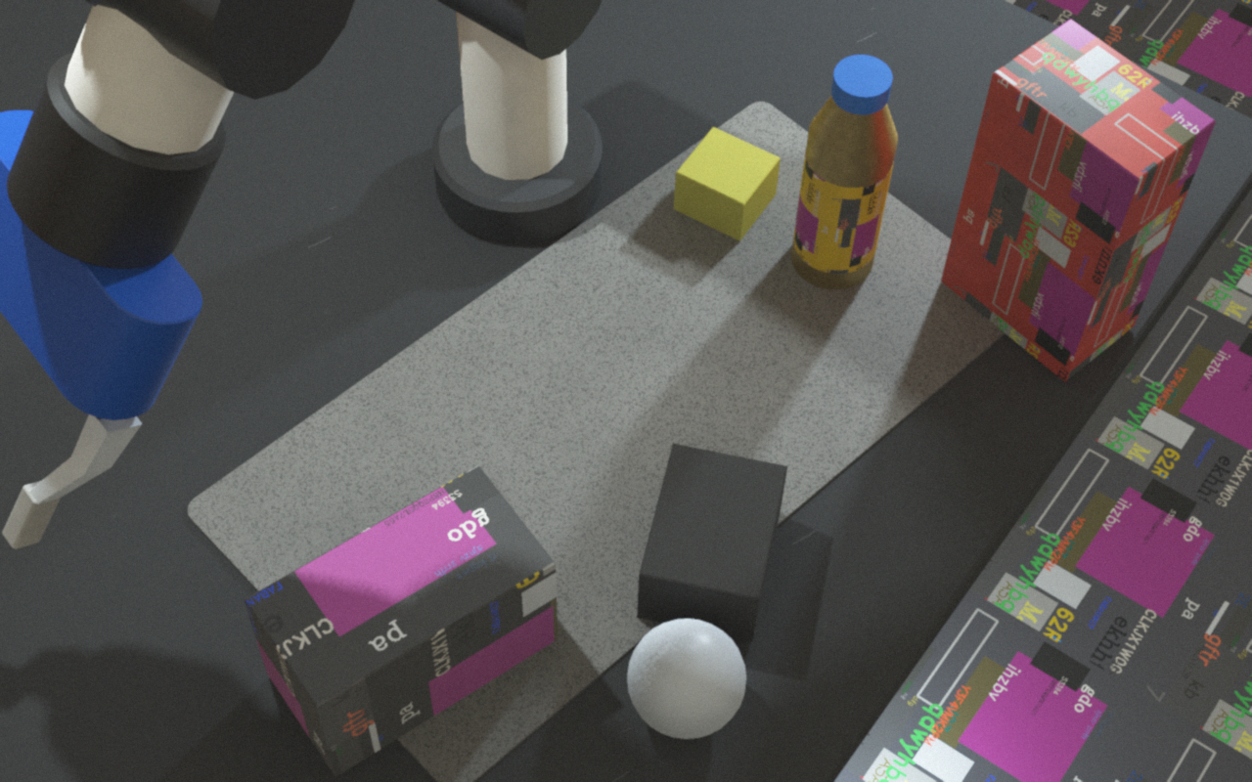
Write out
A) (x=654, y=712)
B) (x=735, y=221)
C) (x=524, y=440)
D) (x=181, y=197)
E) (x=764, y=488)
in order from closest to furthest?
(x=181, y=197)
(x=654, y=712)
(x=764, y=488)
(x=524, y=440)
(x=735, y=221)

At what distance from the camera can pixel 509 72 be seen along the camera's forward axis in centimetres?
98.8

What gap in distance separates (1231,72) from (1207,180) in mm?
1165

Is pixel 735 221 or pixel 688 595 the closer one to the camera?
pixel 688 595

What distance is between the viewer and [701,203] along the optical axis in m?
1.07

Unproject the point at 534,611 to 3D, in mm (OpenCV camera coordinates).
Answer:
(-44, 105, 888)

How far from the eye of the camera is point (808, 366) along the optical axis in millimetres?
1027

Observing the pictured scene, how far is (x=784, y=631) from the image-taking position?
93.5 cm

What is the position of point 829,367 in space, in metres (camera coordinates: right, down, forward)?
(0.113, -0.013, 1.027)

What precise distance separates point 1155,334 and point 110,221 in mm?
1480

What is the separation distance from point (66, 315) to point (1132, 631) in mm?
1282

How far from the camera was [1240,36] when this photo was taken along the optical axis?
87.60 inches

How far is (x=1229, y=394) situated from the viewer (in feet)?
6.32

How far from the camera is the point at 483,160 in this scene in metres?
1.05

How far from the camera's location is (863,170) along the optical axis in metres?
0.97

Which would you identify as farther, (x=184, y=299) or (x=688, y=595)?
(x=688, y=595)

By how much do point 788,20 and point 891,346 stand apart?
263 mm
